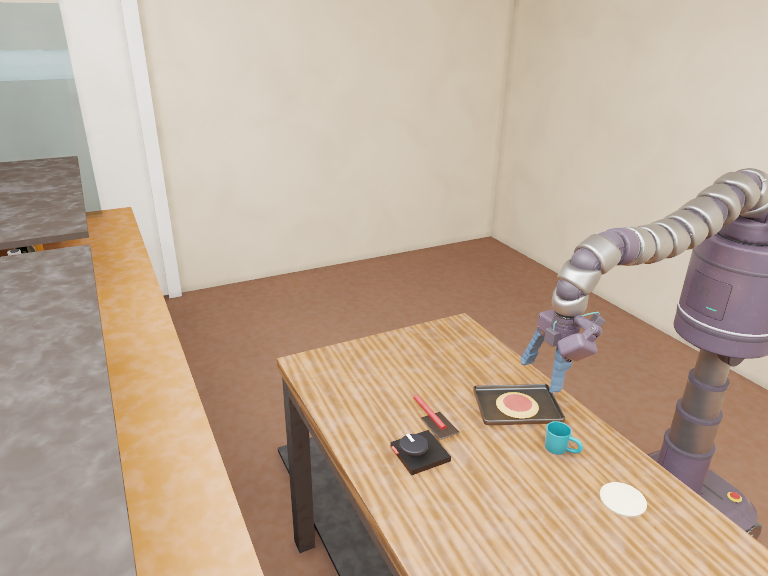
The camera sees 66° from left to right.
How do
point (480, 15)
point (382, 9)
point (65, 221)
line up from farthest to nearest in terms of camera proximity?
point (480, 15) > point (382, 9) > point (65, 221)

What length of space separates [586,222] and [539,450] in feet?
9.398

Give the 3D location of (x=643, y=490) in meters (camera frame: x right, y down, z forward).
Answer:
(0.600, 0.468, 1.364)

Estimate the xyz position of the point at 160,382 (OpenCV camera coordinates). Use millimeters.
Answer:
(-587, 248, 1549)

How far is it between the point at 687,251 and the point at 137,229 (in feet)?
9.570

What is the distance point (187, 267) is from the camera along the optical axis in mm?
3962

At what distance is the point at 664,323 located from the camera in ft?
11.824

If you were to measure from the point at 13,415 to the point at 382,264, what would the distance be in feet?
11.814

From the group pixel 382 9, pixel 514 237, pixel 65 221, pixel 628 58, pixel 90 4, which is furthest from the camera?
pixel 514 237

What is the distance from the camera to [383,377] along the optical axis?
5.765ft

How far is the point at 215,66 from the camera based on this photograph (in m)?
3.540

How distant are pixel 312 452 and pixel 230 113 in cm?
221.8

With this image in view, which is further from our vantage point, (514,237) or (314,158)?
(514,237)

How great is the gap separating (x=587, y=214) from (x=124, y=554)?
379.1 cm

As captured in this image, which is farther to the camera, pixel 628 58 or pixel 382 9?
pixel 382 9

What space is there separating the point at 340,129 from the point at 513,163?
142.6 centimetres

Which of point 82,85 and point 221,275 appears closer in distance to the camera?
point 82,85

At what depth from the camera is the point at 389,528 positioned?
1.256m

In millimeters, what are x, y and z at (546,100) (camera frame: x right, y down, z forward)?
(1144, -1321, 4155)

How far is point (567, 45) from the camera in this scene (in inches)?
153.01

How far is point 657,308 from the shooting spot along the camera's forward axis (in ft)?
11.909

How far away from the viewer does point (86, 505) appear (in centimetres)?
78.7

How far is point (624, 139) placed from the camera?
361.6cm
